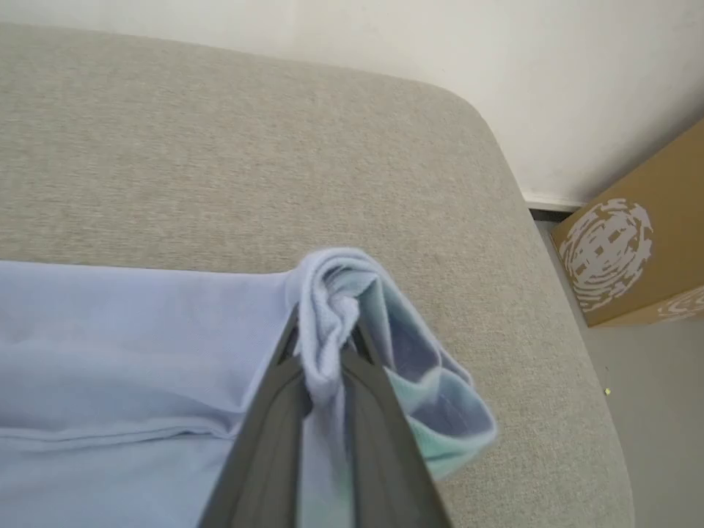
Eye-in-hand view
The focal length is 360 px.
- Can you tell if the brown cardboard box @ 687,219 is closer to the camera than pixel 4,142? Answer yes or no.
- no
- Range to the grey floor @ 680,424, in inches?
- ~28.5 in
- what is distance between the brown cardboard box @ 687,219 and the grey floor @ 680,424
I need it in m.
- ~0.414 m
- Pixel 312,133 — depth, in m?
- ~0.308 m
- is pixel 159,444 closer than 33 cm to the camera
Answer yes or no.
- yes
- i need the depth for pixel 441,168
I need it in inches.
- ~13.5 in
